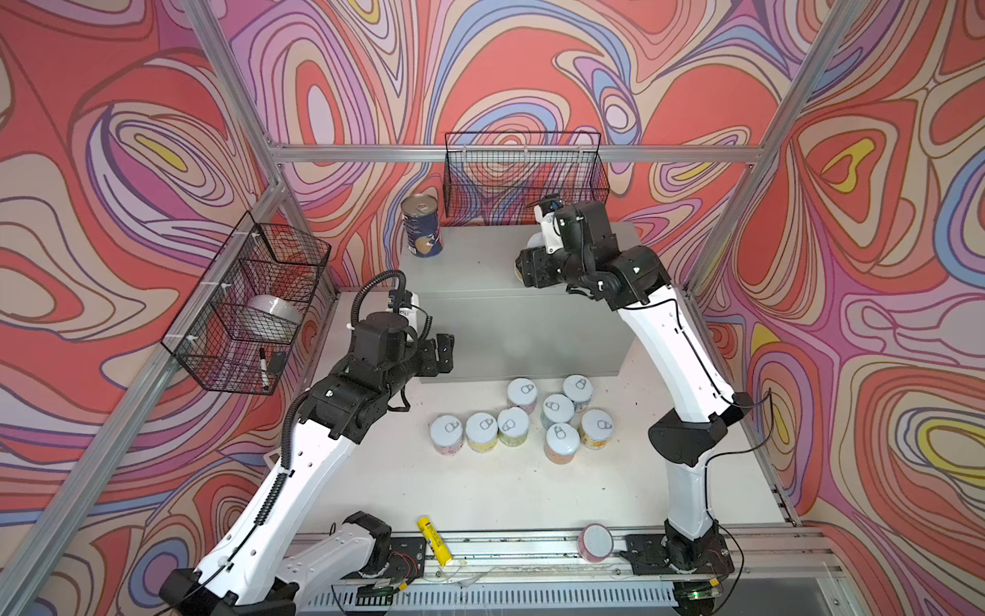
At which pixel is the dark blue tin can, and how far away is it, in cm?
(420, 211), 73.4 cm
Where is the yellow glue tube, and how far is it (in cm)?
(443, 555), 73.9 cm
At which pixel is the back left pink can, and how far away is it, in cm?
(522, 392), 92.9 cm
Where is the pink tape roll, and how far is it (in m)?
(595, 541), 0.728 m
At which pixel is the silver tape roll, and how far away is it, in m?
(273, 316), 0.714 m
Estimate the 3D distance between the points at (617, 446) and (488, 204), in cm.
72.1
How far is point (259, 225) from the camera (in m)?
0.831
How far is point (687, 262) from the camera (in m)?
1.222
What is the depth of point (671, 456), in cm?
55.3
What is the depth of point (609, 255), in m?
0.530
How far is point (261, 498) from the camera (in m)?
0.407
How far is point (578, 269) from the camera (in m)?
0.551
